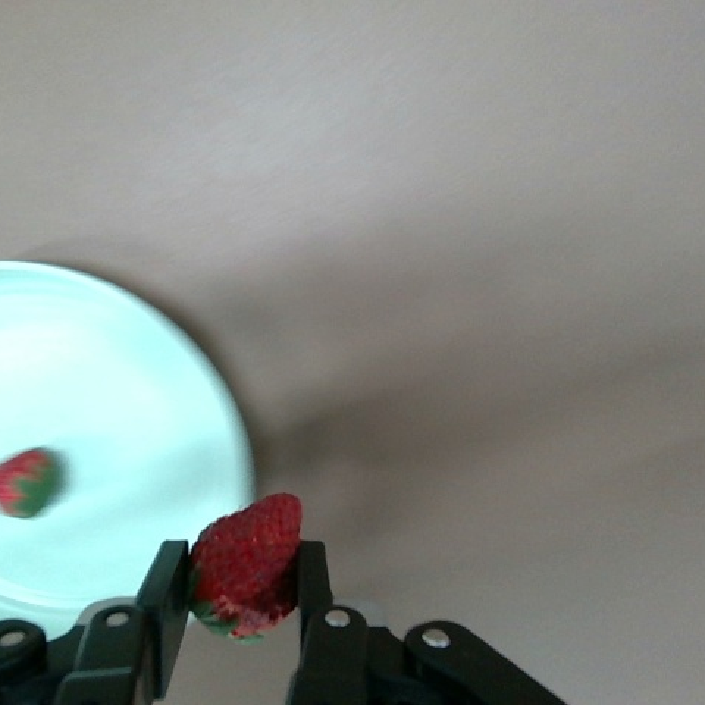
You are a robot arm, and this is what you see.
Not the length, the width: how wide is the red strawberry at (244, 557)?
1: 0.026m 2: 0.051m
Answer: 1
